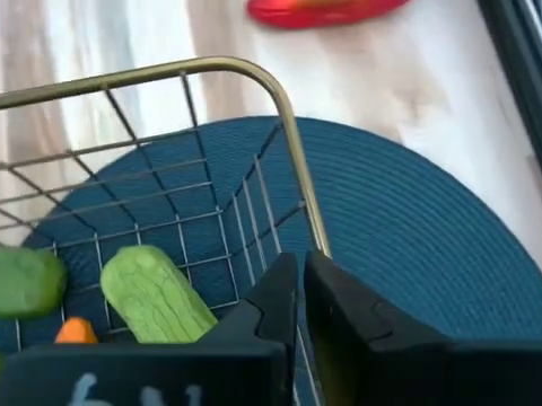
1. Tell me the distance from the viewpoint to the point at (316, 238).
11.0 cm
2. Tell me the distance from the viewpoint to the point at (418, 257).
23.9 cm
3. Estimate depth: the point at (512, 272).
24.0 cm
